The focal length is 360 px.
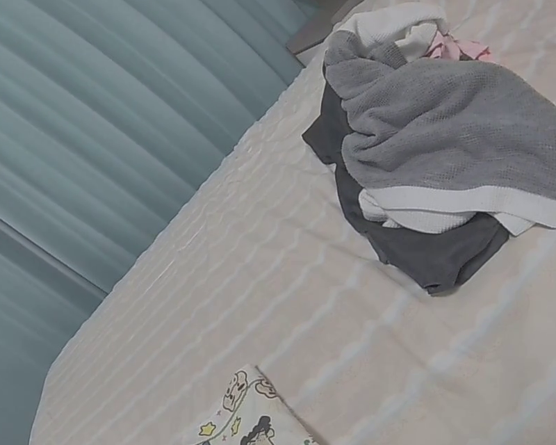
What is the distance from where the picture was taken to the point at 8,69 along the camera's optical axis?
106.9cm

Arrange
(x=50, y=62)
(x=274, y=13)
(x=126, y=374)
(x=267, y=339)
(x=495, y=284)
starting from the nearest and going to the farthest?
(x=495, y=284)
(x=267, y=339)
(x=126, y=374)
(x=50, y=62)
(x=274, y=13)

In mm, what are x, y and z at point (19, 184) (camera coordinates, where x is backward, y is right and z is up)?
(-1153, -962, 189)

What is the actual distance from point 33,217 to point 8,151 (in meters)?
0.278

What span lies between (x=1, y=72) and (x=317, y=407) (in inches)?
58.35

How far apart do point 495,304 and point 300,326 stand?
0.214 metres

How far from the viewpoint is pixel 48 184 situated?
3.947 ft

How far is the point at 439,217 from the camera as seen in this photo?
35.2 centimetres

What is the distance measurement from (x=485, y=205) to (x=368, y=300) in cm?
14.7

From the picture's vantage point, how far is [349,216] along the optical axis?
491 millimetres

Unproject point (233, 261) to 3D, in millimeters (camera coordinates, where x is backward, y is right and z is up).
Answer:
(-661, -81, -70)

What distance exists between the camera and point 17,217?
1.164m

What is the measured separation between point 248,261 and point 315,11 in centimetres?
144.3

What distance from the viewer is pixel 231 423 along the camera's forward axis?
37.2 centimetres

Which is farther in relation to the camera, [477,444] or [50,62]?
[50,62]

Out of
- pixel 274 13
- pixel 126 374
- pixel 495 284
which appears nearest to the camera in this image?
pixel 495 284

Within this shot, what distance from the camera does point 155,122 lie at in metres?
1.351

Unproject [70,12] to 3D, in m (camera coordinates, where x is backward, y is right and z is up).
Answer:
(-1.138, -0.706, 0.831)

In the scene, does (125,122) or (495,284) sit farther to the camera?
(125,122)

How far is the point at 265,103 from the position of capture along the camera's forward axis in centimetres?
153.8

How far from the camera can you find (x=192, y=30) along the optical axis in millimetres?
1357

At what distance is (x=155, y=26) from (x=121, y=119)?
39.1 centimetres
